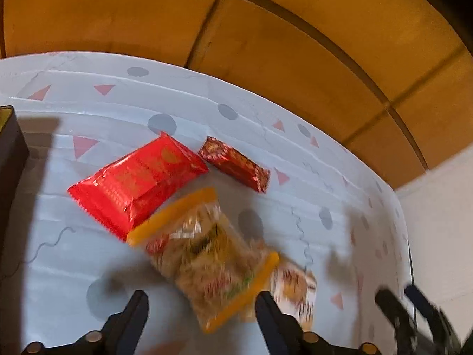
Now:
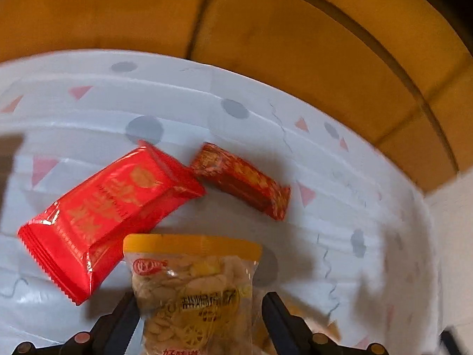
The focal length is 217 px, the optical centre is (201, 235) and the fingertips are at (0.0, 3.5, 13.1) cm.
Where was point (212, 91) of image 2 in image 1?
[209, 97]
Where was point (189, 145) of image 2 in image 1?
[195, 137]
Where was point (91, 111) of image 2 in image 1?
[116, 106]
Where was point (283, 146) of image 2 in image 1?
[264, 141]
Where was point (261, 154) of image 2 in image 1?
[247, 146]
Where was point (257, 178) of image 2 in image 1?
[245, 162]
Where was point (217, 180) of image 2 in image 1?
[217, 162]
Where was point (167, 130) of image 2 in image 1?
[179, 126]
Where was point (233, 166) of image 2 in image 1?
[229, 153]
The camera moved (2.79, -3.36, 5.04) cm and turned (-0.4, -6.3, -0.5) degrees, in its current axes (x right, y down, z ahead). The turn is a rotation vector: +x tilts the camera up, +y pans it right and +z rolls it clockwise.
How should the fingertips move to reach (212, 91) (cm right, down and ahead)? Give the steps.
In image 1: (209, 97)
Lens distortion: noticeable, but triangulation still works here
Corrected for the turn = (209, 97) rotated by (0.4, 6.3, 0.5) degrees = (234, 94)
Disparity in x = 234 − 212 = 22 px
Pixels from centre = 234 − 201 = 33 px
Depth = (focal length × move right − pixels from centre × move ahead) / disparity = (217 × 2.79 − 33 × 5.04) / 22 = (605.43 − 166.32) / 22 = 439.11 / 22 = 20.0 cm
Right of the camera ≈ 1.2 cm
Down from the camera ≈ -15.8 cm
From the fingertips = (right, down, depth) − fingertips = (1.2, -15.8, 20.0) − (0.0, 3.5, 13.1) = (1.2, -19.3, 6.9) cm
If I closed now, would that point be between the fingertips? no
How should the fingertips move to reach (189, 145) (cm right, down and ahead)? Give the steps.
In image 1: (195, 137)
Lens distortion: small
Corrected for the turn = (195, 137) rotated by (0.4, 6.3, 0.5) degrees = (220, 135)
Disparity in x = 220 − 189 = 31 px
Pixels from centre = 220 − 201 = 19 px
Depth = (focal length × move right − pixels from centre × move ahead) / disparity = (217 × 2.79 − 19 × 5.04) / 31 = (605.43 − 95.76) / 31 = 509.67 / 31 = 16.4 cm
Right of the camera ≈ -1.0 cm
Down from the camera ≈ -7.3 cm
From the fingertips = (right, down, depth) − fingertips = (-1.0, -7.3, 16.4) − (0.0, 3.5, 13.1) = (-1.0, -10.8, 3.3) cm
If I closed now, would that point be between the fingertips? no
